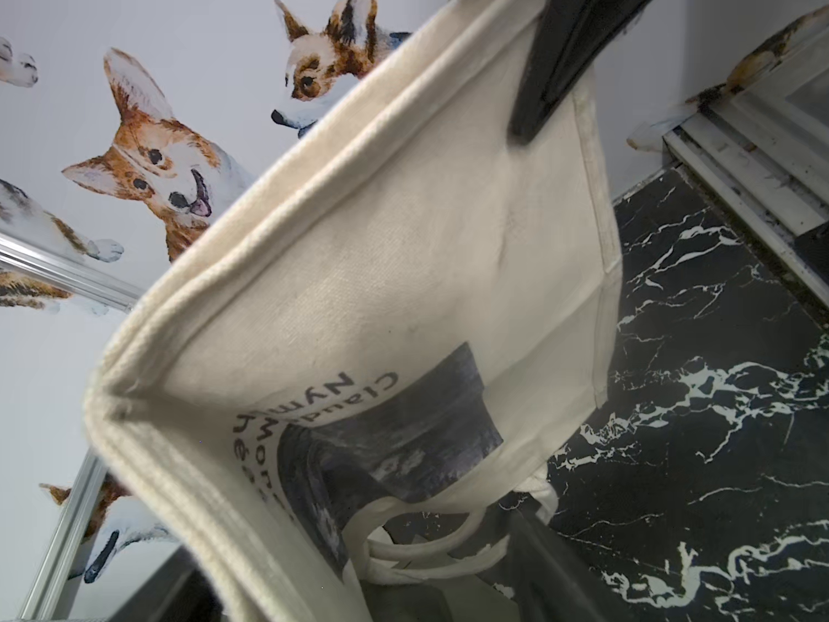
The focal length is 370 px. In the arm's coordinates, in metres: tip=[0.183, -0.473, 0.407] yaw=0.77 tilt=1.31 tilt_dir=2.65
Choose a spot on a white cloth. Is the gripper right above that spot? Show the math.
White cloth: at (357, 363)
Spot straight below the gripper: (753, 609)
Offset right in the image ~ -0.004 m
Offset up in the image ~ 0.049 m
Image right, in the arm's axes = (cos(yaw), sin(yaw)) = (cos(0.77), sin(0.77)) = (0.718, 0.696)
Image up, in the arm's axes = (-sin(yaw), cos(yaw)) = (-0.696, 0.718)
Move = offset right * image right + offset up * image up = -0.004 * (0.718, 0.696) + 0.049 * (-0.696, 0.718) = (-0.037, 0.032) m
Goal = tip + move = (0.183, -0.473) + (-0.037, 0.032) = (0.146, -0.441) m
Distance to move = sqrt((-0.037)**2 + 0.032**2) = 0.049 m
Lined up (within 0.02 m)? 0.049 >= 0.02, so no
